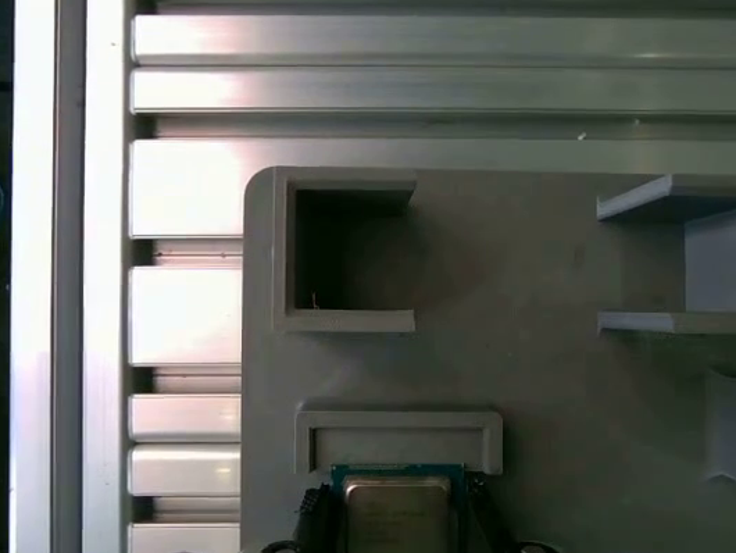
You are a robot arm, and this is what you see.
depth of the surface at (289, 139)
Round it.

~7 inches

Does the surface at (61, 464) lie beyond 20 inches of the camera?

No

Calculate the distance from the surface at (61, 464) to the surface at (297, 116). Round it.

~5 inches

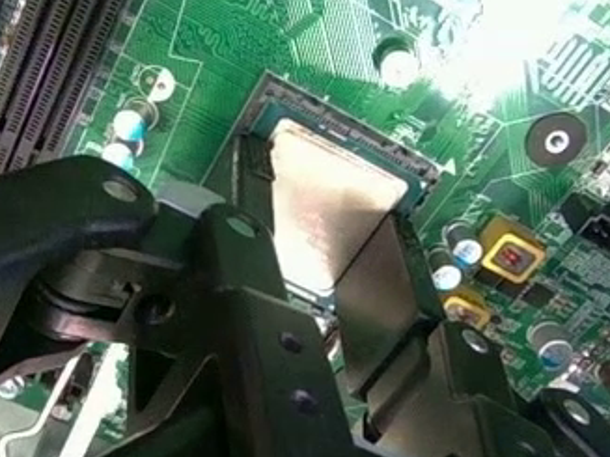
depth of the surface at (12, 416)
Round it.

~7 inches

Does the surface at (383, 202) lie beyond 3 inches of the camera?

Yes

Calculate the distance from the surface at (97, 325) to the surface at (12, 416). Round it.

~4 inches

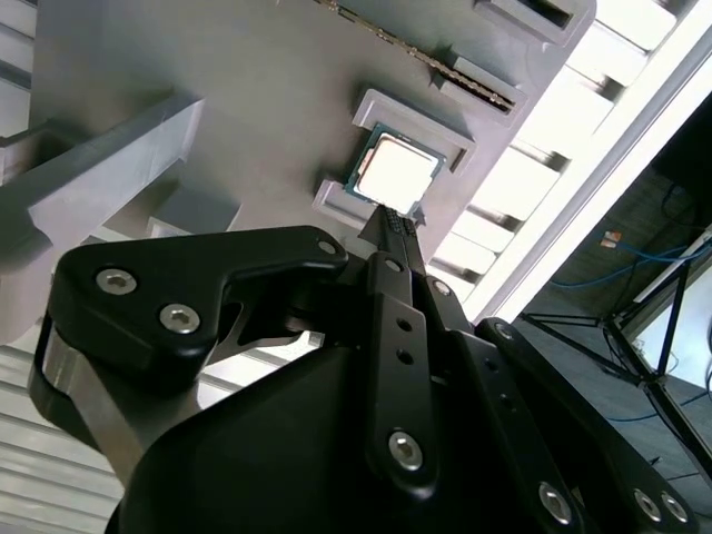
depth of the surface at (467, 167)
Round it.

~9 inches

Does the surface at (101, 293) lie beyond 1 inch of the camera?

Yes

Calculate the distance from the surface at (467, 167) to the surface at (612, 118). Round it.

~3 inches

